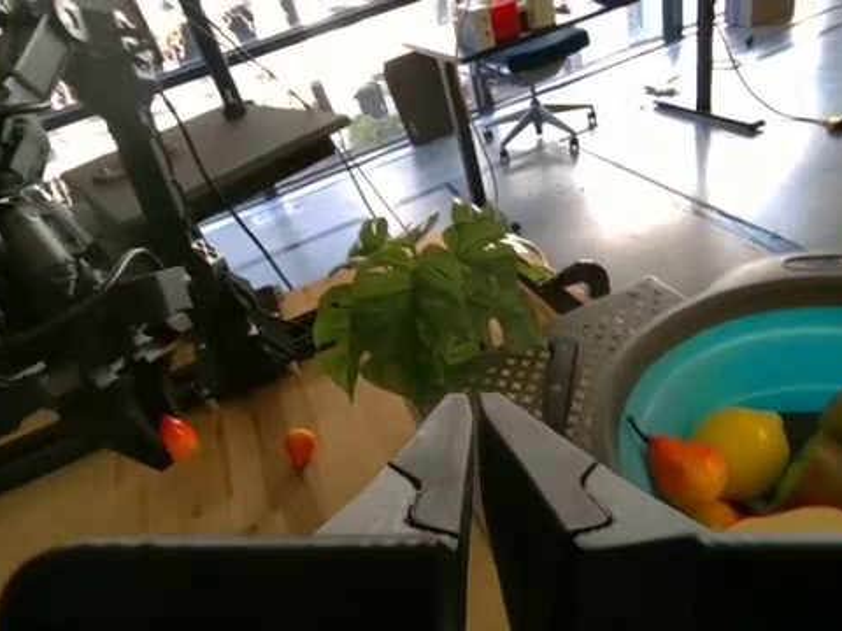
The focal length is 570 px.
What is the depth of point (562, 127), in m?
3.210
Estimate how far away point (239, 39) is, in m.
3.264
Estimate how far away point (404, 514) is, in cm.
6.1
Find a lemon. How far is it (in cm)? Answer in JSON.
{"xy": [741, 432], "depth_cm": 26.9}
